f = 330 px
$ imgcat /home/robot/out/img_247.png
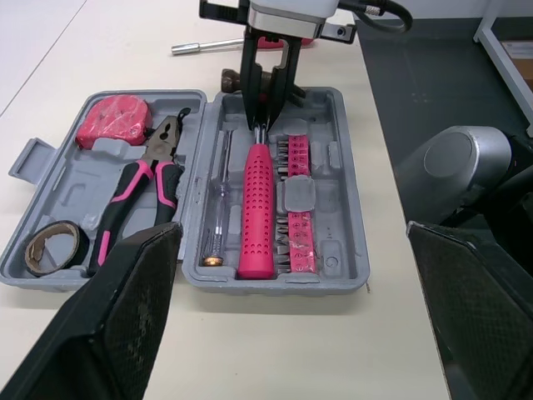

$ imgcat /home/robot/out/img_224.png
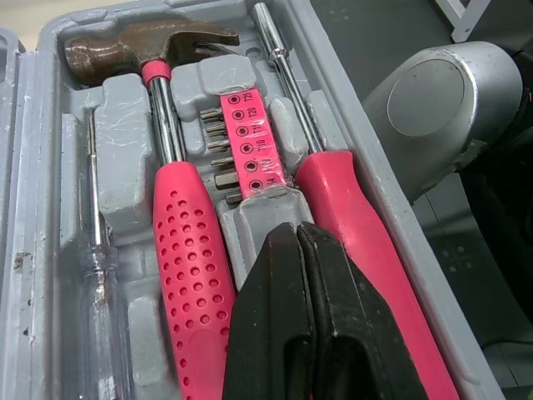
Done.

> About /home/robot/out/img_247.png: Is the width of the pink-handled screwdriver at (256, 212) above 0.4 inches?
yes
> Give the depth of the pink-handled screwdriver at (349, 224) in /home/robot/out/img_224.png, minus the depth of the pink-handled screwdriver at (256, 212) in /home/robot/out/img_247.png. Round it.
-5 inches
